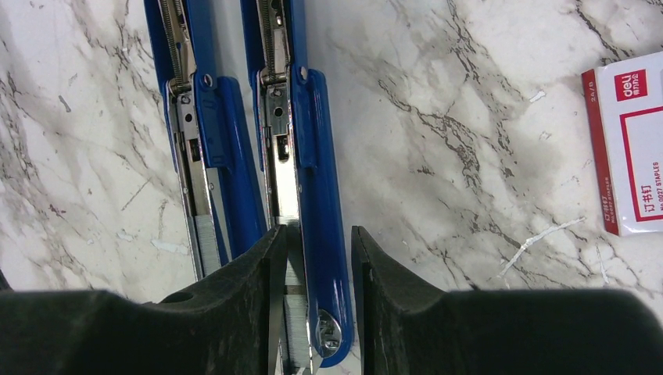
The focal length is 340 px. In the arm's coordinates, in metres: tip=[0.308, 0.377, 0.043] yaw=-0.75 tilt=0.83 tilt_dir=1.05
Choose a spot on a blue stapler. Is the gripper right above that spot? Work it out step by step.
Blue stapler: pixel (228, 223)
Where the gripper would land: (326, 229)
Offset right in the image ≈ -0.050 m
Offset up in the image ≈ 0.001 m
Image right, in the arm's axes = (cos(yaw), sin(yaw)) = (cos(-0.75), sin(-0.75)) = (0.732, -0.682)
Image up, in the arm's axes = (-sin(yaw), cos(yaw)) = (0.682, 0.732)
Move = offset right * image right + offset up * image up = -0.050 * (0.732, -0.682) + 0.001 * (0.682, 0.732) = (-0.036, 0.035) m
Target = tip + move = (0.308, 0.377) + (-0.036, 0.035) = (0.272, 0.412) m
Length of the move = sqrt((-0.036)^2 + 0.035^2) = 0.050 m
Lined up (within 0.02 m)? 0.050 >= 0.02, so no
